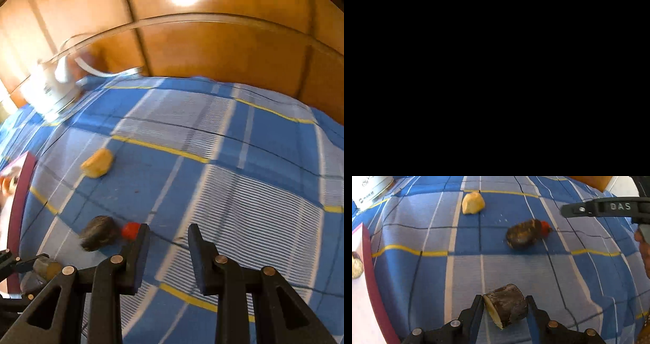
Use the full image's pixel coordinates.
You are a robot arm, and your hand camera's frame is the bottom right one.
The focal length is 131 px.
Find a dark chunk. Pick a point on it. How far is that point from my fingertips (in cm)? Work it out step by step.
Where the fingertips would meet: at (503, 298), depth ≈ 13.1 cm
Dark chunk: at (507, 310), depth ≈ 9.2 cm
Forward = object depth − fingertip depth = 9.2 − 13.1 = -3.9 cm
Right of the fingertips ≈ 0.3 cm
Down from the fingertips ≈ 0.0 cm
Straight-line distance = √(forward² + right² + down²) = √((-3.9)² + 0.3² + 0.0²) = 3.9 cm
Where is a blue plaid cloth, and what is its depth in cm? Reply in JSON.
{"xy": [547, 286], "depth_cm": 15.3}
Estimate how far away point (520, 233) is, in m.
0.153
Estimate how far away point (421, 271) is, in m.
0.131
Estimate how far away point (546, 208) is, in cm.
24.4
